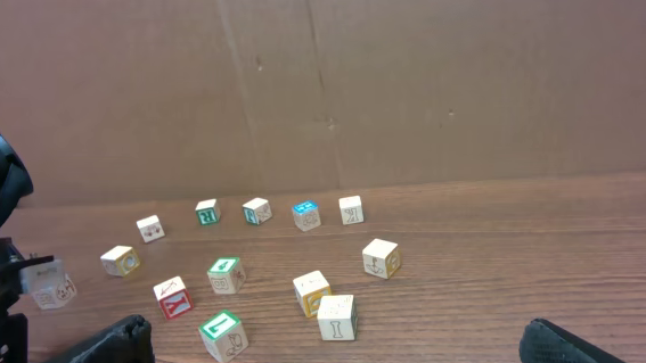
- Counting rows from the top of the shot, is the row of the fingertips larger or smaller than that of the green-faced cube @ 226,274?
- The row number is larger for the fingertips.
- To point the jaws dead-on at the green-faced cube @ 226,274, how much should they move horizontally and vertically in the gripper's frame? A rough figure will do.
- The gripper should go 14 centimeters left and 18 centimeters down.
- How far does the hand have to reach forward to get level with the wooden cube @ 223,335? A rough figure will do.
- Close to 18 centimeters.
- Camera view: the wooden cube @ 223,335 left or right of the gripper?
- Left, as far as I can tell.
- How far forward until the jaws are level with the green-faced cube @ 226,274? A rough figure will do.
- Around 27 centimeters to go.
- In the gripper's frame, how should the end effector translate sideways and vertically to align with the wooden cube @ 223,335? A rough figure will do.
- The alignment correction needed for the wooden cube @ 223,335 in the gripper frame is 11 centimeters left and 17 centimeters down.
